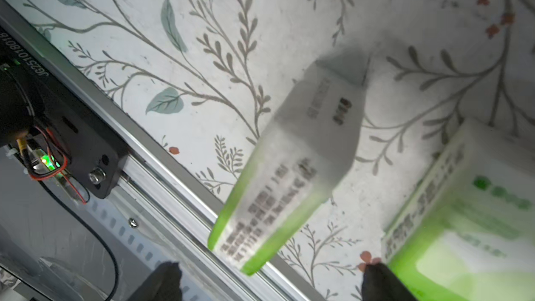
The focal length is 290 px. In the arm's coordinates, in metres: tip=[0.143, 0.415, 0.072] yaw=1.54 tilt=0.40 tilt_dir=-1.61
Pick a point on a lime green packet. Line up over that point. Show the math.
Lime green packet: at (515, 226)
Spot straight below the gripper: (323, 168)
Offset right in the picture ≈ 0.067 m
Offset up in the picture ≈ 0.019 m (measured in the arm's xy plane; from this camera angle, the point appears below the landing spot)
Picture right, in the arm's axes = (cos(yaw), sin(yaw)) = (cos(1.54), sin(1.54)) = (0.031, 1.000)
Picture up, in the arm's axes = (-sin(yaw), cos(yaw)) = (-1.000, 0.031)
Move = offset right × picture right + offset up × picture up = 0.067 × (0.031, 1.000) + 0.019 × (-1.000, 0.031) = (-0.017, 0.068) m
New position = tip + move = (0.143, 0.415) + (-0.017, 0.068) = (0.126, 0.483) m
Distance to move = √((-0.017)² + 0.068²) = 0.070 m
Lined up to begin with (within 0.02 m)? 0.070 ≥ 0.02, so no
